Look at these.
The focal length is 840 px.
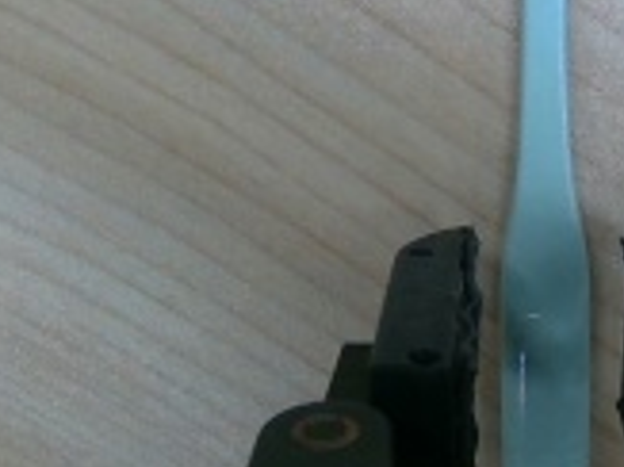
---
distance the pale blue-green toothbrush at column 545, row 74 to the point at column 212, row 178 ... 49 mm
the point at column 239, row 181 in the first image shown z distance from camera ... 122 mm
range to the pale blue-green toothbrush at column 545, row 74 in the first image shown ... 108 mm
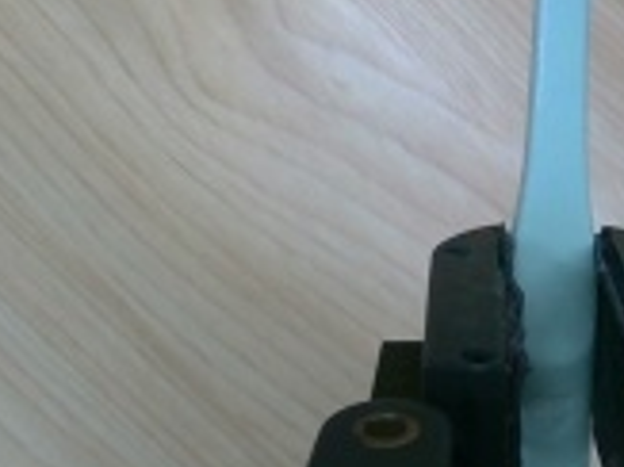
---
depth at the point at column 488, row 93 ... 193 mm
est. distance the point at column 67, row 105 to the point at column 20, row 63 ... 16 mm
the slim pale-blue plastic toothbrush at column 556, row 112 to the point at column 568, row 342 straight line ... 27 mm
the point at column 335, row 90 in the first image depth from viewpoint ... 116 mm
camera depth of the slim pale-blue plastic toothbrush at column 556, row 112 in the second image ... 93 mm
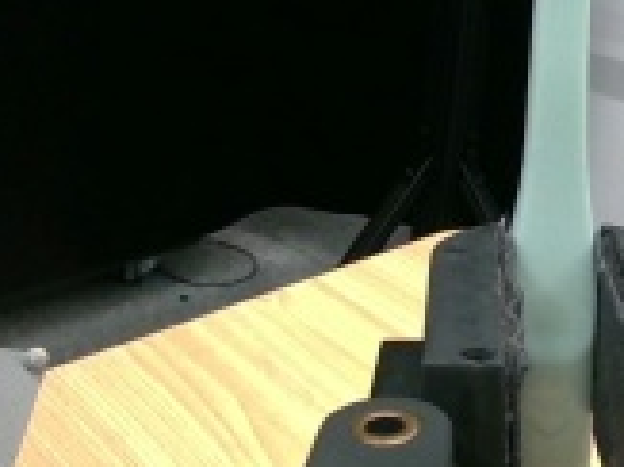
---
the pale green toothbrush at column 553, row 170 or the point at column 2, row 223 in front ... the pale green toothbrush at column 553, row 170
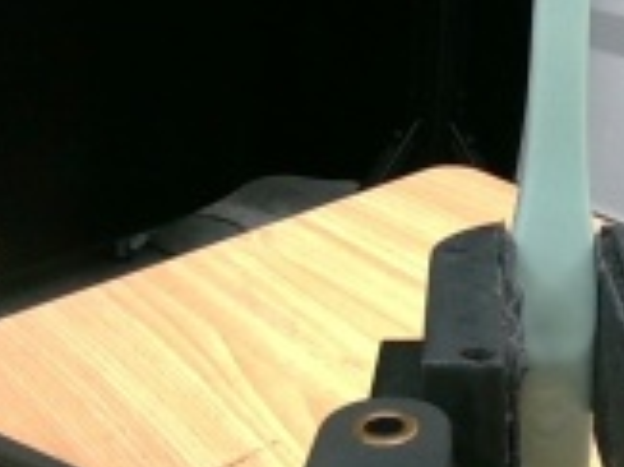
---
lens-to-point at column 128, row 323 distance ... 405 mm
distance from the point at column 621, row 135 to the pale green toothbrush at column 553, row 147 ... 1621 mm
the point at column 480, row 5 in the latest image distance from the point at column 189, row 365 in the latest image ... 1362 mm
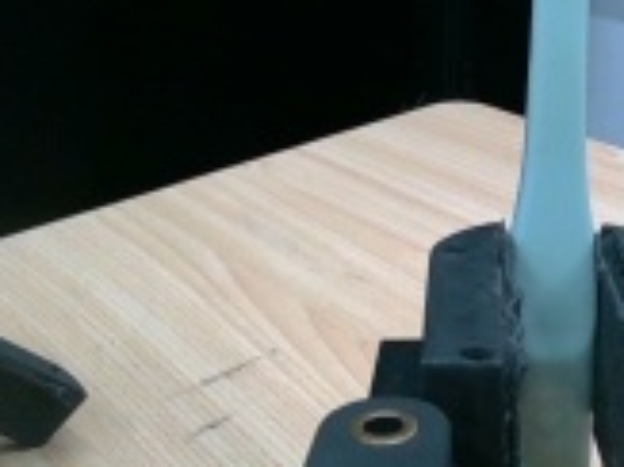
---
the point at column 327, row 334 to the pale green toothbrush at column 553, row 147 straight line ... 225 mm
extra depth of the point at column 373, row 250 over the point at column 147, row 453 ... 107 mm
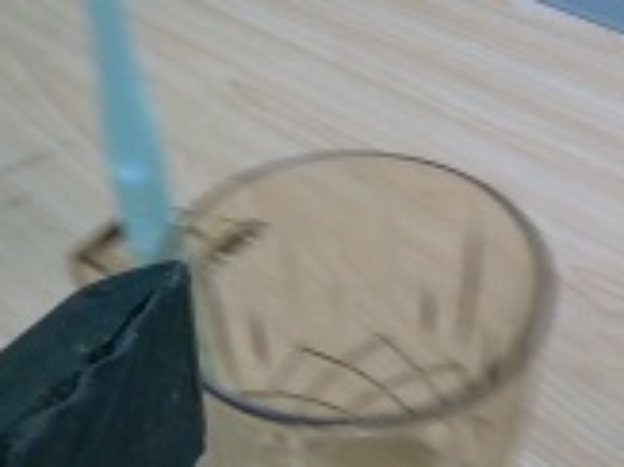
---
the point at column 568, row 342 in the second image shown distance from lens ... 95 mm
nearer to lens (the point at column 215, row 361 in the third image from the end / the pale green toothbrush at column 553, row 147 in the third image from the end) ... the pale green toothbrush at column 553, row 147 in the third image from the end
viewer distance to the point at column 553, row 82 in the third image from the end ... 92 mm
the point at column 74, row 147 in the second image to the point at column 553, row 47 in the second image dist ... 144 mm
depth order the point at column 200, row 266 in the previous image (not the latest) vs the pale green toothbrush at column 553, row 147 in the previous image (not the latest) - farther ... the point at column 200, row 266 in the previous image (not the latest)
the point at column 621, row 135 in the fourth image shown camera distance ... 1590 mm
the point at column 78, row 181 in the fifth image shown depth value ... 1469 mm
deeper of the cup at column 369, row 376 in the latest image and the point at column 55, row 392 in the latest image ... the cup at column 369, row 376 in the latest image
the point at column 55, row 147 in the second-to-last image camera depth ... 1418 mm
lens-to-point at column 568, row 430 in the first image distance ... 98 mm
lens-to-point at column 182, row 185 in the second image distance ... 204 mm
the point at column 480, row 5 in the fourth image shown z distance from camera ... 1584 mm
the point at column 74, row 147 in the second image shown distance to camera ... 211 mm
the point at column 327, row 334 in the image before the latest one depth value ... 312 mm
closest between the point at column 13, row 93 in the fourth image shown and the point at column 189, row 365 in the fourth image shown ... the point at column 189, row 365 in the fourth image shown
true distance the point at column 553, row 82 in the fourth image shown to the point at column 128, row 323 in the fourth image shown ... 337 mm
